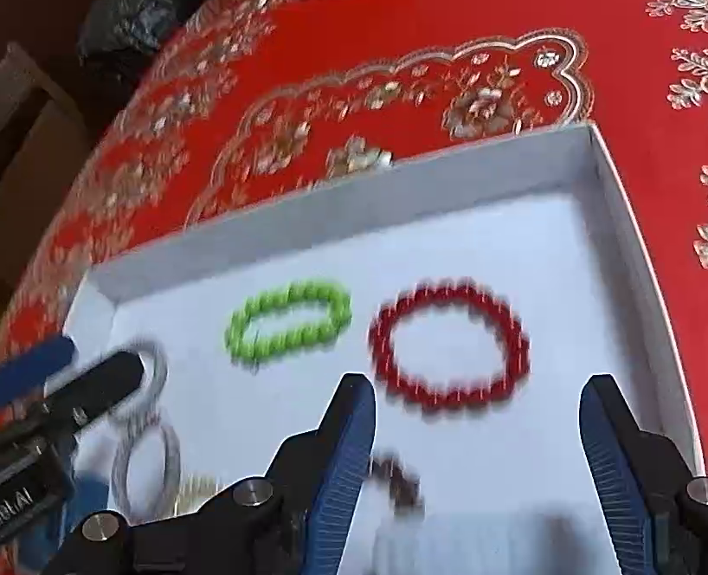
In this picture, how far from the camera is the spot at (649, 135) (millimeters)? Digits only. 235
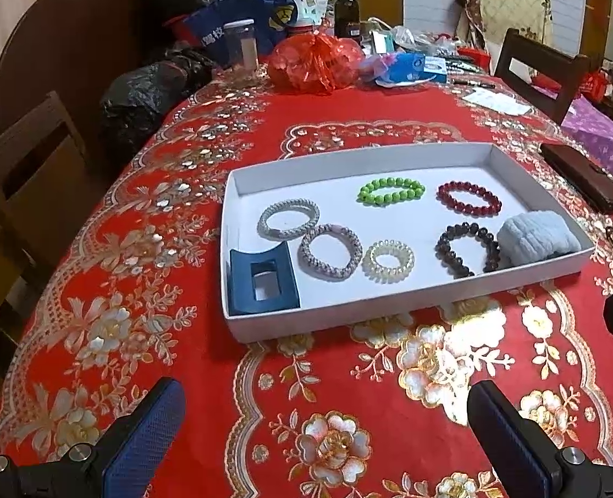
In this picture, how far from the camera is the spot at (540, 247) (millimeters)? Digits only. 230
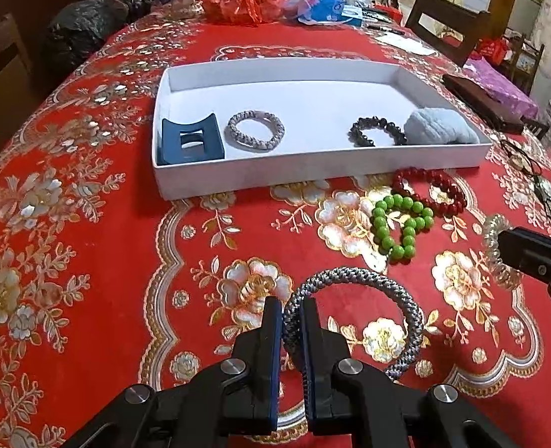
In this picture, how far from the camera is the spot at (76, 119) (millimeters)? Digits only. 318
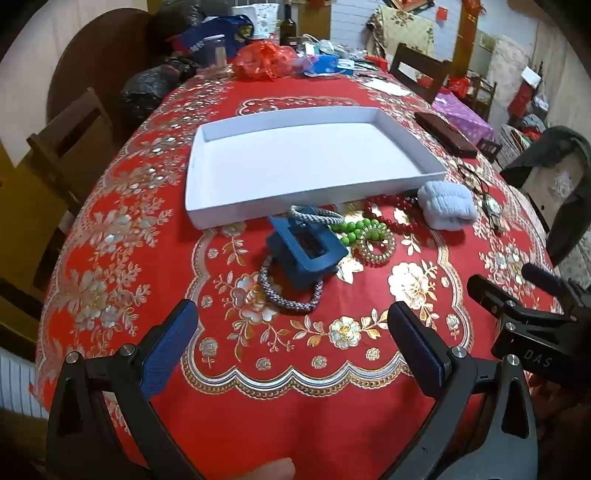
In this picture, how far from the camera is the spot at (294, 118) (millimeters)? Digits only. 359
